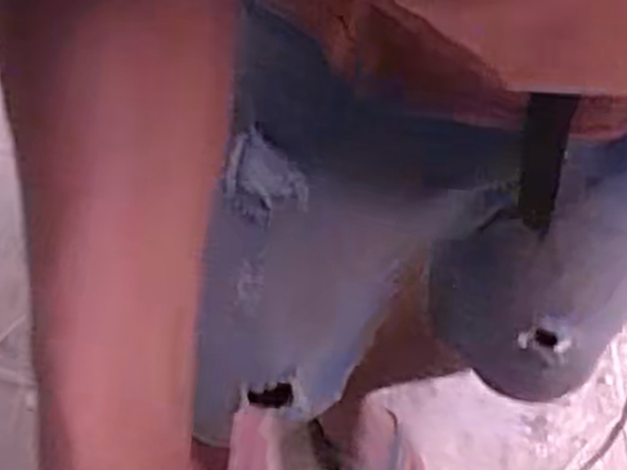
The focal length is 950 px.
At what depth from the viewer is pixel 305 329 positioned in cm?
70.3

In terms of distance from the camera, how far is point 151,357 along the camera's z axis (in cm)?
30.7

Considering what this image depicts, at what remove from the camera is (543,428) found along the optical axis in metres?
1.238

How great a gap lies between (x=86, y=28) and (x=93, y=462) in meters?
0.154

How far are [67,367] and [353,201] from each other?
31.1 centimetres

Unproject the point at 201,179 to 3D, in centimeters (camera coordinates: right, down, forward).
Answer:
(-4.1, -2.0, 34.4)

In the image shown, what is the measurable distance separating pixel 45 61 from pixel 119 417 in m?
0.134

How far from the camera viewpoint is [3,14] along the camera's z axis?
0.347 metres

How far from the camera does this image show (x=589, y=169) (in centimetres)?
57.0

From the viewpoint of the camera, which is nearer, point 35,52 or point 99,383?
point 99,383

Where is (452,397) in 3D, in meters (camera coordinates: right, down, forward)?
(0.182, 0.213, 1.253)

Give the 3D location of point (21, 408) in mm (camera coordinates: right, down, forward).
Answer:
(-389, 232, 1257)

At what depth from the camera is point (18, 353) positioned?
1311 mm

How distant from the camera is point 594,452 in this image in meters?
1.217

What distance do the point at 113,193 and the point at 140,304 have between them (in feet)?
0.131

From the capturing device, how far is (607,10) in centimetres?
33.1

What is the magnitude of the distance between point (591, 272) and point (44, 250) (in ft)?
1.477

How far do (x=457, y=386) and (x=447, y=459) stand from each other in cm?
10.0

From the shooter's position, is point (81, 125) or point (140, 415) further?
point (81, 125)

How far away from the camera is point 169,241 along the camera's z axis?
0.327 m

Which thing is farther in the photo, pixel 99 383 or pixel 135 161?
pixel 135 161
